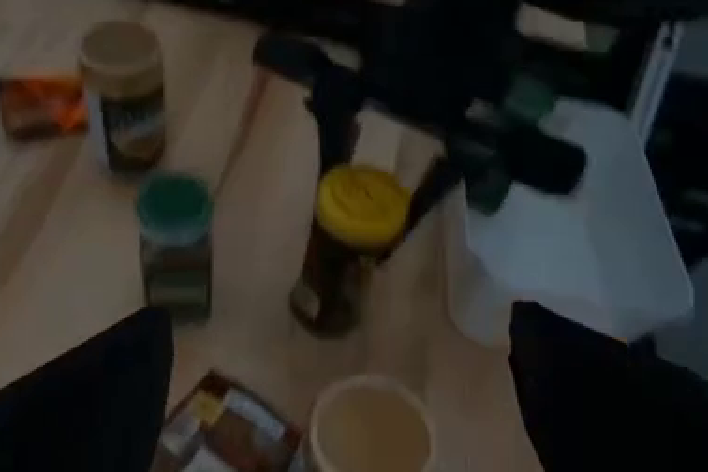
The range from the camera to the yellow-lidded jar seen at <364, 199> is 31.7 centimeters.
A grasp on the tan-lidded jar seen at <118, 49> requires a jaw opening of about 5.3 centimeters.
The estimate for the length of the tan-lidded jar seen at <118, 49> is 11.0 centimeters.
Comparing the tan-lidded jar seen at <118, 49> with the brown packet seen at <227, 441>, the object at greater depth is the tan-lidded jar.
